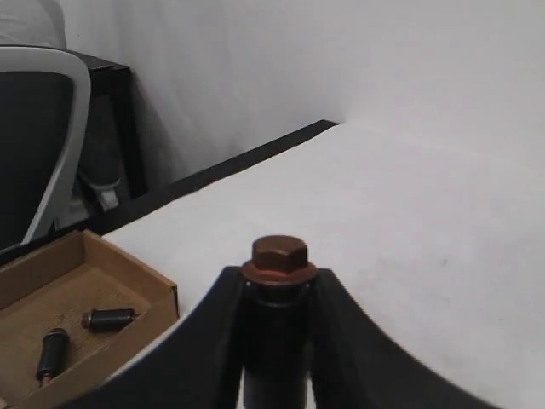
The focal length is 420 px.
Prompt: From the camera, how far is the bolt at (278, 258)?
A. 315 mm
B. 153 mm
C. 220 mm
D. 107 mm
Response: D.

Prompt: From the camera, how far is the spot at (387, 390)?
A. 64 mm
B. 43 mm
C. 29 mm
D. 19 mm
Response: A.

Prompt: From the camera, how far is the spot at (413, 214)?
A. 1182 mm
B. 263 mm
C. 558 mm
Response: C.

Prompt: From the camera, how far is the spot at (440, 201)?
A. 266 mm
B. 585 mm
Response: B.

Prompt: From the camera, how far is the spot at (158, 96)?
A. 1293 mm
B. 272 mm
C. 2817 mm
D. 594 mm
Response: A.

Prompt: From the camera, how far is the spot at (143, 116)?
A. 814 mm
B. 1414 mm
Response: B.

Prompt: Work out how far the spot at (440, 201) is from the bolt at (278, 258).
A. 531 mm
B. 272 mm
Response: A.

